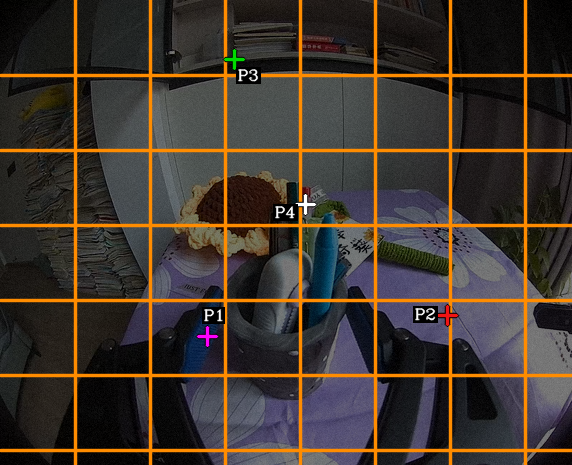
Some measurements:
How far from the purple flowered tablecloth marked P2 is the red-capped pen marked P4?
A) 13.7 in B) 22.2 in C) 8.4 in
C) 8.4 in
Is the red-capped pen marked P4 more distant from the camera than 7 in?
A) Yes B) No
B) No
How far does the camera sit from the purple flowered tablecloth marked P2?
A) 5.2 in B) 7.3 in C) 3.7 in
B) 7.3 in
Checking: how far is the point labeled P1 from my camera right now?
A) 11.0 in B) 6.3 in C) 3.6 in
C) 3.6 in
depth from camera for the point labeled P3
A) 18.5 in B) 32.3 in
A) 18.5 in
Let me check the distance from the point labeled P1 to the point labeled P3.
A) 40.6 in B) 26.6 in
B) 26.6 in
